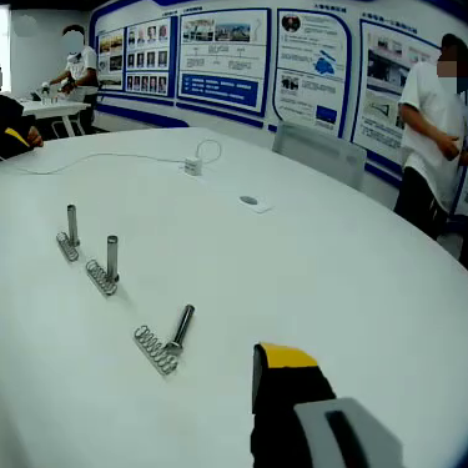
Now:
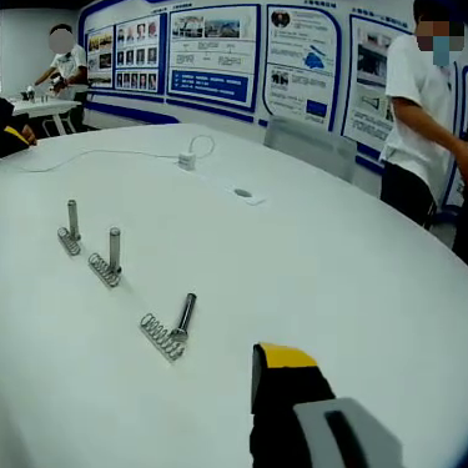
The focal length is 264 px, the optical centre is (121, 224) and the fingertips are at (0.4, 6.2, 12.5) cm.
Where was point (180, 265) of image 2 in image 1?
[179, 273]
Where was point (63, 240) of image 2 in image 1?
[61, 245]
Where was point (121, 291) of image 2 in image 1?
[118, 299]
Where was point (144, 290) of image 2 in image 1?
[141, 298]
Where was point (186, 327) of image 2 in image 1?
[182, 340]
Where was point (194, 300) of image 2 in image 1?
[192, 311]
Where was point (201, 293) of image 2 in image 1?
[199, 304]
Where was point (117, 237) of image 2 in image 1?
[115, 244]
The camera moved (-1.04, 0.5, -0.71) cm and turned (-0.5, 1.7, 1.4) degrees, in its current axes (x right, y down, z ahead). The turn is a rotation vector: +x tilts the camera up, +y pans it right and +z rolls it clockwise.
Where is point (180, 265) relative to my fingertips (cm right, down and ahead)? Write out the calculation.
In image 1: (179, 273)
Lens distortion: small
Corrected for the turn = (179, 273) rotated by (0.5, -1.7, -1.4) degrees = (172, 269)
Parallax in x = 172 - 180 = -8 px, too small to triangulate
Depth ≈ 32.4 cm
Right of the camera ≈ 7.4 cm
Down from the camera ≈ 5.1 cm
From the fingertips = (right, down, depth) - fingertips = (7.4, 5.1, 32.4) - (0.4, 6.2, 12.5) = (7.0, -1.1, 19.9) cm
Between the fingers? no
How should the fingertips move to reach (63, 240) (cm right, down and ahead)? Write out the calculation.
In image 1: (61, 245)
Lens distortion: too large to triangulate
Depth ≈ 35.6 cm
Right of the camera ≈ -8.1 cm
Down from the camera ≈ 2.1 cm
From the fingertips = (right, down, depth) - fingertips = (-8.1, 2.1, 35.6) - (0.4, 6.2, 12.5) = (-8.5, -4.1, 23.1) cm
Between the fingers? no
